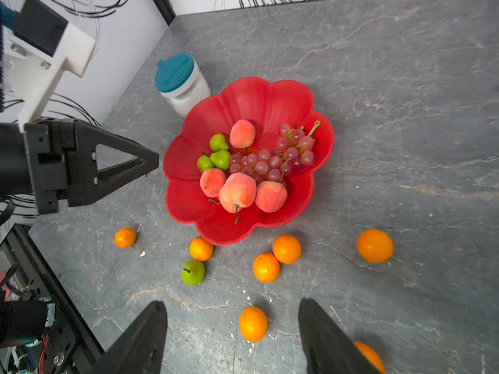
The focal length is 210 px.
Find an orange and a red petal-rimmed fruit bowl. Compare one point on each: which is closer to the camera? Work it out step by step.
Orange: pixel (374, 244), depth ≈ 21.7 cm
Red petal-rimmed fruit bowl: pixel (270, 104), depth ≈ 34.1 cm
Comparison: 21.7 < 34.1
Answer: orange
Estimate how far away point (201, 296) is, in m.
0.29
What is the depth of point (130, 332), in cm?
7.3
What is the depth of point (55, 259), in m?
0.45
